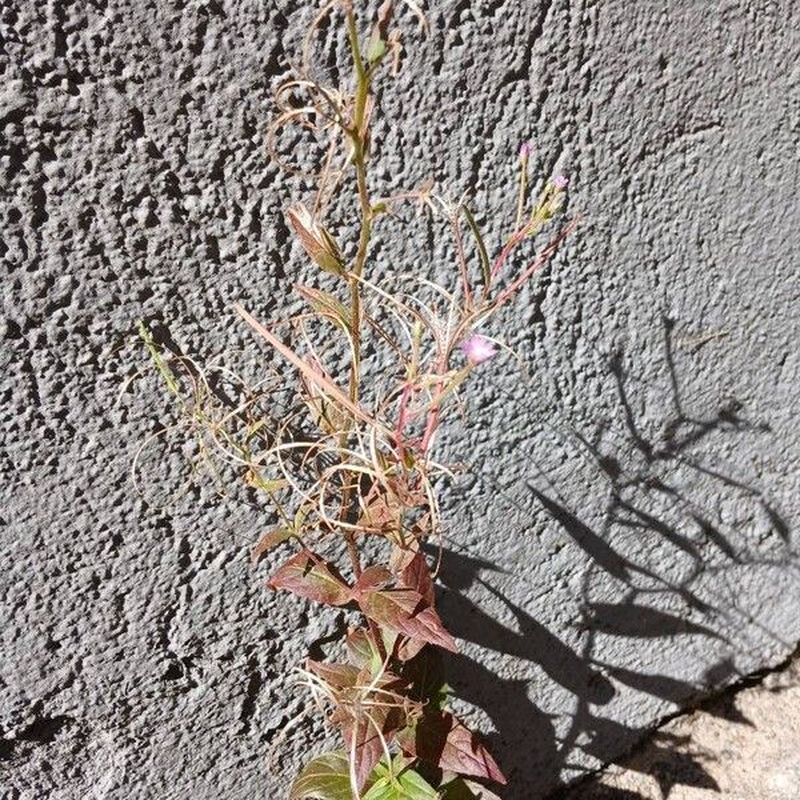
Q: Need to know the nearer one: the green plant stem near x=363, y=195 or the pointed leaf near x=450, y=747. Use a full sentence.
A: Of the green plant stem near x=363, y=195 and the pointed leaf near x=450, y=747, the shallower in depth is the green plant stem.
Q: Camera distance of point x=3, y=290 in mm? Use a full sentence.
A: The depth of point x=3, y=290 is 500 millimetres.
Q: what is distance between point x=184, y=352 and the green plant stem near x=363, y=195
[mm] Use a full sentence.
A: The green plant stem near x=363, y=195 lies at a distance from point x=184, y=352 of about 115 millimetres.
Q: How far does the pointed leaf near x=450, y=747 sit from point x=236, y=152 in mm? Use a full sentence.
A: Going straight from point x=236, y=152 to the pointed leaf near x=450, y=747 covers 265 millimetres.
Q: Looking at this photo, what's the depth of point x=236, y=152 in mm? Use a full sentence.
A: The range from the camera to point x=236, y=152 is 512 millimetres.
